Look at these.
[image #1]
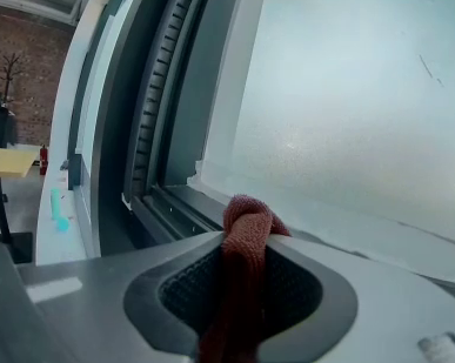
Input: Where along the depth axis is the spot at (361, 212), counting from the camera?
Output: ~0.119 metres
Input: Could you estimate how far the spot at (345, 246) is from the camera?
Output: ~0.130 metres
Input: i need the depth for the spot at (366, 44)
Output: ~0.095 metres
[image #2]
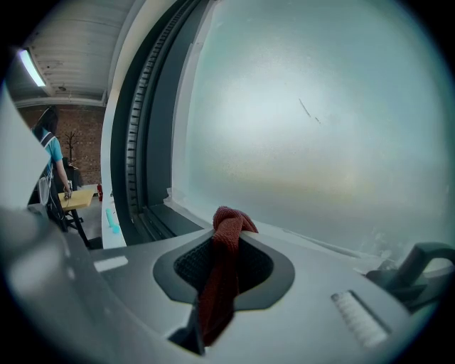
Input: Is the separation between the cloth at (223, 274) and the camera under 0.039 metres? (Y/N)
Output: N
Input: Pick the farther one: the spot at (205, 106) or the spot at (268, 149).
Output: The spot at (205, 106)
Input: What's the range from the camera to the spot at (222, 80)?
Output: ~0.126 metres
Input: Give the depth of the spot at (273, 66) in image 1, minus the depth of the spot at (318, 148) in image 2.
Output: 0.082 metres
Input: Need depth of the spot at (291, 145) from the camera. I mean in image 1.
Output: ~0.156 metres
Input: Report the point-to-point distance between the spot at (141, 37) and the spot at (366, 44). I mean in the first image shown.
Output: ~0.240 metres
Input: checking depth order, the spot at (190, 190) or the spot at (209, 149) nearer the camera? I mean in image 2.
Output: The spot at (209, 149)
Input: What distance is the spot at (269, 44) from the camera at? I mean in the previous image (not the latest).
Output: ~0.158 metres
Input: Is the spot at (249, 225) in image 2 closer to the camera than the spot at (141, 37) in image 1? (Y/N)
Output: Y
